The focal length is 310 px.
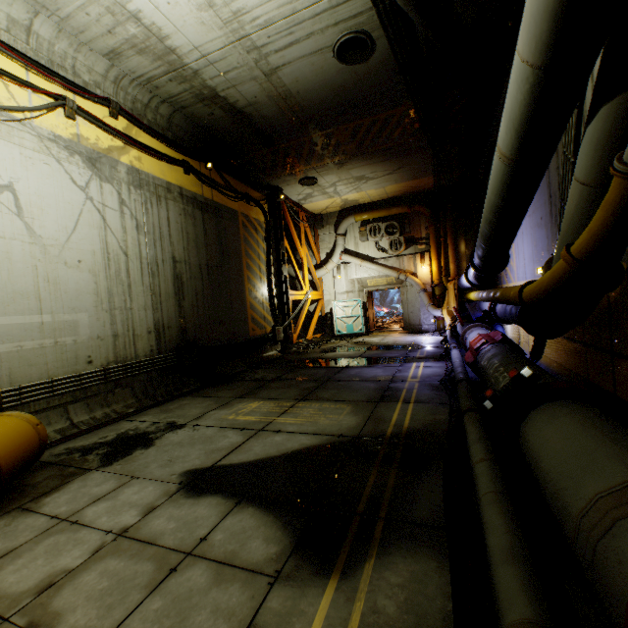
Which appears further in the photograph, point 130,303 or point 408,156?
point 408,156

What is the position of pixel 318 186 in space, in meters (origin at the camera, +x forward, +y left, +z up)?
(14.14, -0.20, 5.72)

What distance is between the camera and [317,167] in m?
12.1

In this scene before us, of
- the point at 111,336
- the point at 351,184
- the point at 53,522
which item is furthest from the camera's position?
the point at 351,184

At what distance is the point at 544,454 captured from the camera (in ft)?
7.30

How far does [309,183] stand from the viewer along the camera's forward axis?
13.5 meters

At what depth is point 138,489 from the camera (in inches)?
132

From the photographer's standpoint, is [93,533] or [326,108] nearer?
[93,533]

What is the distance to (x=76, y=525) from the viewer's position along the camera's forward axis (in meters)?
2.83

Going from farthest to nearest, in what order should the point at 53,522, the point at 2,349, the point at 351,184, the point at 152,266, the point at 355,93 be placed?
the point at 351,184 > the point at 355,93 > the point at 152,266 > the point at 2,349 > the point at 53,522

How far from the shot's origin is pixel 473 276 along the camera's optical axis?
6.37m

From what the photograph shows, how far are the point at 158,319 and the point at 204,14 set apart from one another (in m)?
6.09

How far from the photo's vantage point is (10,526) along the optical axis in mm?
2904

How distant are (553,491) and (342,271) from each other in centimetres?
1603

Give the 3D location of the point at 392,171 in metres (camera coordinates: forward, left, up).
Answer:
(13.14, -3.26, 5.97)

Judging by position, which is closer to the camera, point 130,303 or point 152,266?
point 130,303

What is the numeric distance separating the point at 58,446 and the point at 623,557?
6314 millimetres

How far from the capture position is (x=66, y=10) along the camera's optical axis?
17.5ft

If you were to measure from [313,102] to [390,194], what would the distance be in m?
8.68

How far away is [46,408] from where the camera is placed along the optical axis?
17.5 ft

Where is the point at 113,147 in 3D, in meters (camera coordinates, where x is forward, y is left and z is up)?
(6.81, 4.35, 3.61)

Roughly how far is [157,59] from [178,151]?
7.34 feet

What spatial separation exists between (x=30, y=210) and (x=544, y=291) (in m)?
7.47
